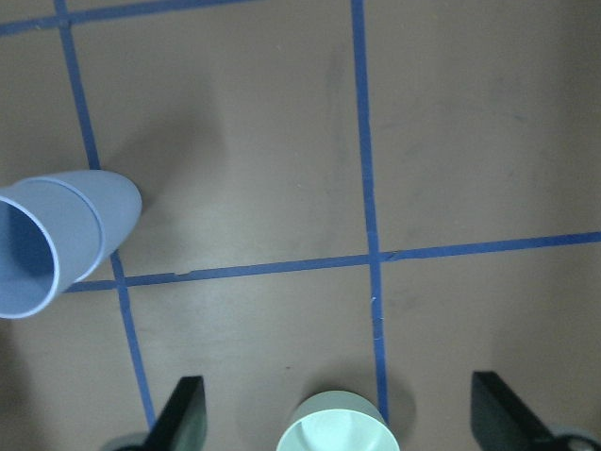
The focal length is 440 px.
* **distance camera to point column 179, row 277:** 0.424 m
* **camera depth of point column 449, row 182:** 0.386 m
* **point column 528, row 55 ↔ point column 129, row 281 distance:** 0.411 m
